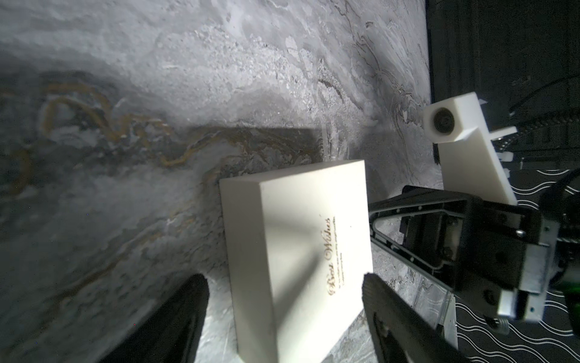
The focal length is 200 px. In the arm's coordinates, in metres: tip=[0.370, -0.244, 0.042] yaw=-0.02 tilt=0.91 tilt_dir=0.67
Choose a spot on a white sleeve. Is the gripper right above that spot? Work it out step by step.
White sleeve: at (298, 226)
Where the gripper would land: (285, 286)
Offset right in the image ≈ 0.002 m
Offset up in the image ≈ 0.027 m
Image right, in the arm's axes = (cos(yaw), sin(yaw)) = (cos(-0.02), sin(-0.02)) = (1.000, -0.020)
Image up, in the arm's axes = (-sin(yaw), cos(yaw)) = (0.020, 1.000)
Move = offset right · image right + offset up · image up = 0.002 · (1.000, -0.020) + 0.027 · (0.020, 1.000) = (0.003, 0.027) m
New position = tip + move = (0.370, -0.244) + (0.003, 0.027) = (0.373, -0.217) m
Length of the move = √(0.003² + 0.027²) = 0.027 m
Lined up (within 0.02 m)? 0.027 ≥ 0.02, so no
